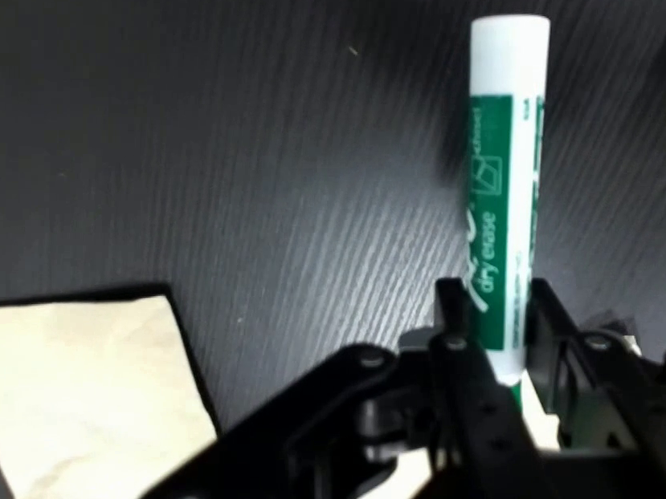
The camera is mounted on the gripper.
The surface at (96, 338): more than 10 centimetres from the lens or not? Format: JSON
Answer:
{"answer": true}
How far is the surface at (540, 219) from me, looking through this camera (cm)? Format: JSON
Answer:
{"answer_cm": 19.6}
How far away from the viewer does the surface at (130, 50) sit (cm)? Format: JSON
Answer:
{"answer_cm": 19.3}
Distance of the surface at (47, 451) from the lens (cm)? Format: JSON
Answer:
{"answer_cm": 28.0}
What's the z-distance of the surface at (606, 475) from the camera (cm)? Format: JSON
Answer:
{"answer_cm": 8.7}
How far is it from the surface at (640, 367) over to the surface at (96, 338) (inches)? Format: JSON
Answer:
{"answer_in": 8.1}
